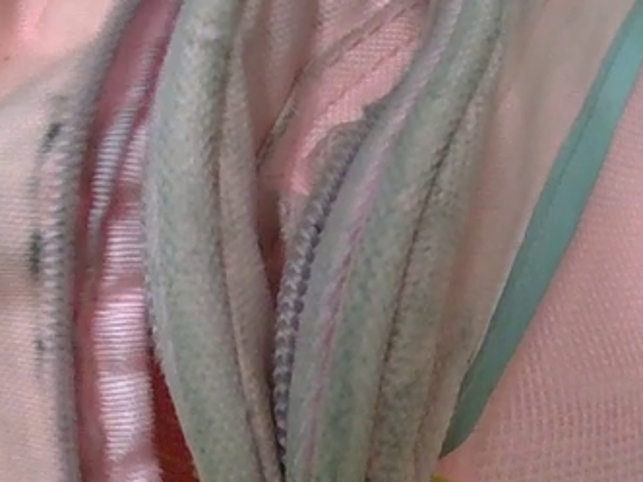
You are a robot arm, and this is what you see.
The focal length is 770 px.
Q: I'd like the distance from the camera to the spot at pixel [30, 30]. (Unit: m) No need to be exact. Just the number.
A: 0.12
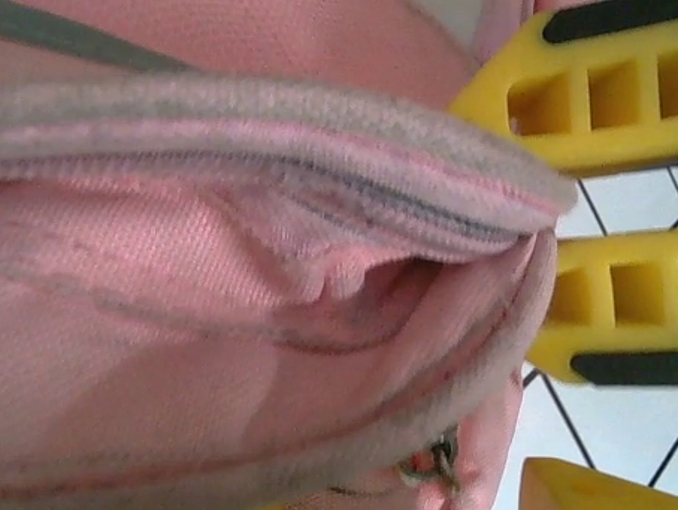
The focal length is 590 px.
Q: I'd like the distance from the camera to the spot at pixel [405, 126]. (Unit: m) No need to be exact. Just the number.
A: 0.07
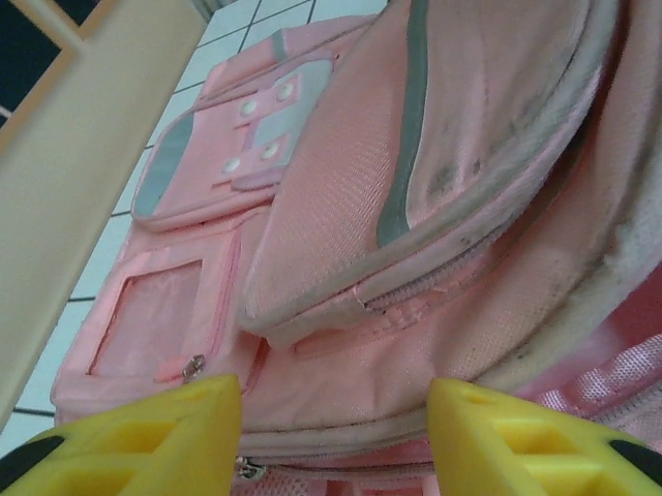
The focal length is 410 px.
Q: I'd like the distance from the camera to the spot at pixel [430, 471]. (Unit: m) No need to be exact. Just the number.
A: 0.12
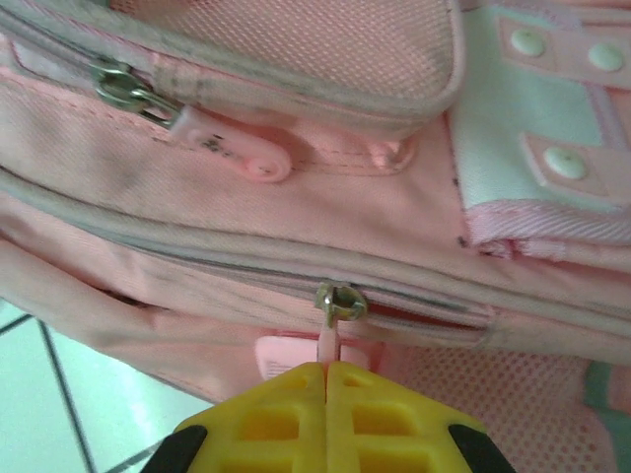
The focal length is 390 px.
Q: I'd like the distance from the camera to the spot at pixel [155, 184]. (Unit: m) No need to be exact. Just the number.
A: 0.10
